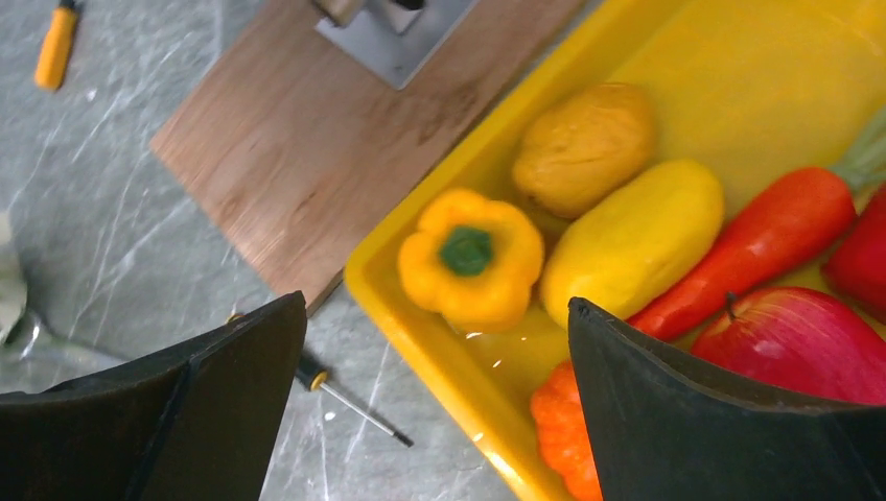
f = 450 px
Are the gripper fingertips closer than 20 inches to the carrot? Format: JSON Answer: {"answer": true}
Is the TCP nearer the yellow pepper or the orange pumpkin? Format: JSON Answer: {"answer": "yellow pepper"}
